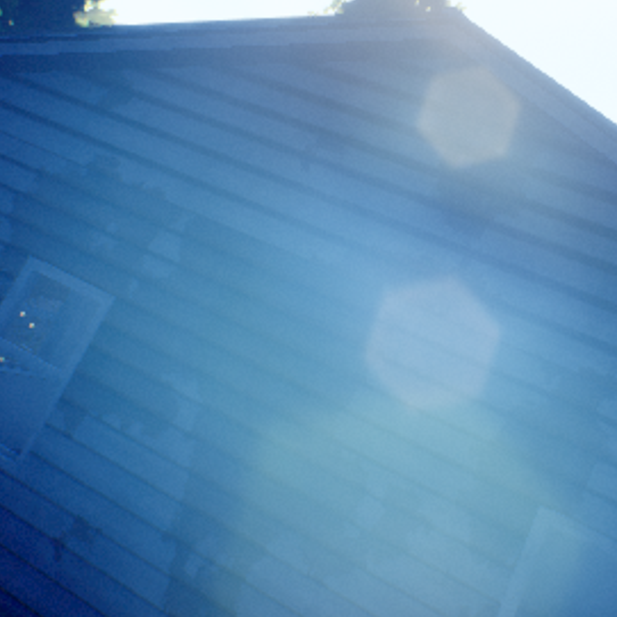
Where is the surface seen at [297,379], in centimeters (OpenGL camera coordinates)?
(-4, -52, -601)

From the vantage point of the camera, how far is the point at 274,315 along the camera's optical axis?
621cm

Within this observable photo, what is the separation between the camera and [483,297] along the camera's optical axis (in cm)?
554

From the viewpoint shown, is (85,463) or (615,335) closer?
(615,335)

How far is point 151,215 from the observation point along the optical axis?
6.90 metres

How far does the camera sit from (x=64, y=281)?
23.2 ft

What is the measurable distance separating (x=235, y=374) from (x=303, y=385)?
0.60 meters

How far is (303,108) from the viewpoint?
21.4 feet

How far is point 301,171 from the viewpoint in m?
6.40

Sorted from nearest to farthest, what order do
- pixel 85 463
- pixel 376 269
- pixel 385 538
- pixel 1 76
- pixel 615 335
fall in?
pixel 615 335, pixel 385 538, pixel 376 269, pixel 85 463, pixel 1 76

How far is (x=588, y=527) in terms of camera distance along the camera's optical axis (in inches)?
194

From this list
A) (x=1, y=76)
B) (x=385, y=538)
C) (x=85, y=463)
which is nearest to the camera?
(x=385, y=538)

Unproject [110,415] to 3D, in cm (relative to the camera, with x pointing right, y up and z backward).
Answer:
(-155, -82, -659)

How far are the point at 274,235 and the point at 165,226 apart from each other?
1069mm

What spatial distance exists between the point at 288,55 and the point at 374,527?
4.06 metres

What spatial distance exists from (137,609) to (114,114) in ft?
14.1

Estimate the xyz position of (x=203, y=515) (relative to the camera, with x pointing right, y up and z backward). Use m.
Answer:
(-0.73, -1.53, -6.07)

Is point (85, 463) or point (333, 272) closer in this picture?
point (333, 272)

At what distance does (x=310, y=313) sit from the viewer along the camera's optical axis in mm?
6083

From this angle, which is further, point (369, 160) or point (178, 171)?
point (178, 171)

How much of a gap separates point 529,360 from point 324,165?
245 cm

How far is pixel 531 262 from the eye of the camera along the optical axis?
5441 millimetres

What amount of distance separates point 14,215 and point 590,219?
17.5 ft
